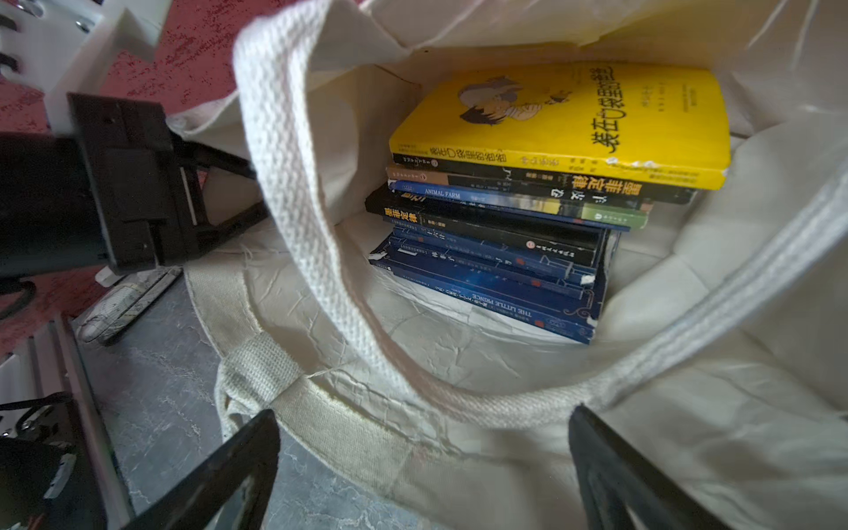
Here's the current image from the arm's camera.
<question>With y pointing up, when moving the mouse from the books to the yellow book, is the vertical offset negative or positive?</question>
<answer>positive</answer>
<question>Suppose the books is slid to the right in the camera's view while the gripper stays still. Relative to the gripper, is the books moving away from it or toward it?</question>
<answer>away from it</answer>
